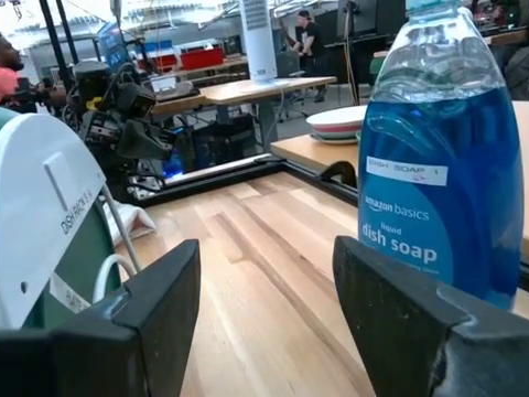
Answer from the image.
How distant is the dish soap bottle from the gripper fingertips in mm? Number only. 157
